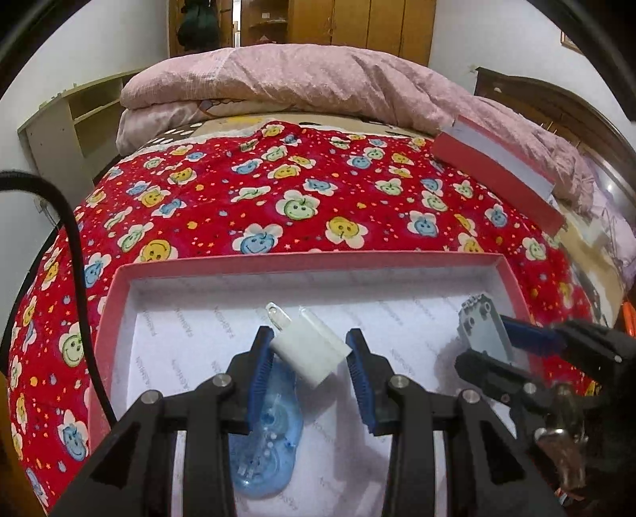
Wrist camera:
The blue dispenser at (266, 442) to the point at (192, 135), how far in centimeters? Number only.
53

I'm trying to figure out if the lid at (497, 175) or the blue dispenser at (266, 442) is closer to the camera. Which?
blue dispenser

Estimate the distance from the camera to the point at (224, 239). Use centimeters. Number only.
19

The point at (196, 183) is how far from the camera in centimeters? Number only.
25

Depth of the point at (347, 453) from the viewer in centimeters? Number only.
10

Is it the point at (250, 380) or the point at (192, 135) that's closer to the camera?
point at (250, 380)

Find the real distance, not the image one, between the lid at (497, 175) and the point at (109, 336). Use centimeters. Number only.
50

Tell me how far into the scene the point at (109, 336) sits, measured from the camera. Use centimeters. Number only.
10

